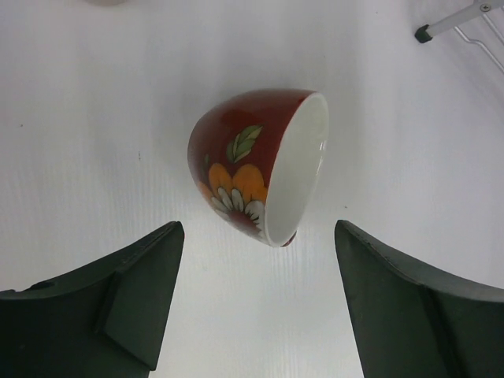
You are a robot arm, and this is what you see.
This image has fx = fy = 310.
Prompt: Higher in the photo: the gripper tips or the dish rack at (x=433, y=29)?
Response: The dish rack at (x=433, y=29)

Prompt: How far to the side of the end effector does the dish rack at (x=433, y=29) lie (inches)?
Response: Right 6.7in

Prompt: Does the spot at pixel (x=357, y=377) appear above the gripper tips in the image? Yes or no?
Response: No

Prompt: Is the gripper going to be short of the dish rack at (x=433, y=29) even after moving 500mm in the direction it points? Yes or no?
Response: No

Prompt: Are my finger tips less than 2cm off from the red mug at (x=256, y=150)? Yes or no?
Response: No

